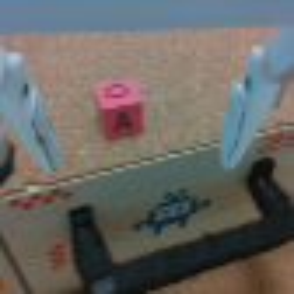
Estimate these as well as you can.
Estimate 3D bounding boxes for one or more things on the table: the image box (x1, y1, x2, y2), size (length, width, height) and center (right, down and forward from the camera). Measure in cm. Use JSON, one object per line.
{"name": "pink letter cube", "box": [94, 77, 144, 140], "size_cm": [3.7, 3.6, 3.6], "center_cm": [-2.5, -3.3, 32.3]}

